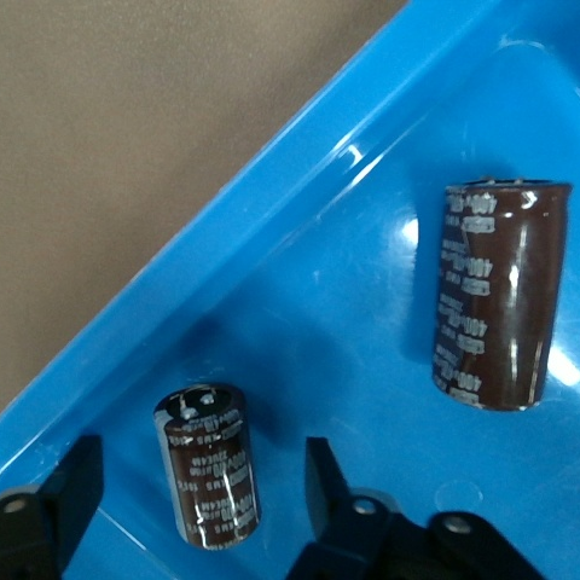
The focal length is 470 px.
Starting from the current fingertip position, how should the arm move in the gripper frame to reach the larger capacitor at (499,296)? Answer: That's 8.0 centimetres right, 6.5 centimetres up and 3.7 centimetres back.
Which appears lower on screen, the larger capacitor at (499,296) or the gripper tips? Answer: The gripper tips are lower in the photo.
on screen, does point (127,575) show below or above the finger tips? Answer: In the camera image, point (127,575) is below the finger tips.
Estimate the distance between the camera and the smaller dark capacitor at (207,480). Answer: 14.6 centimetres.
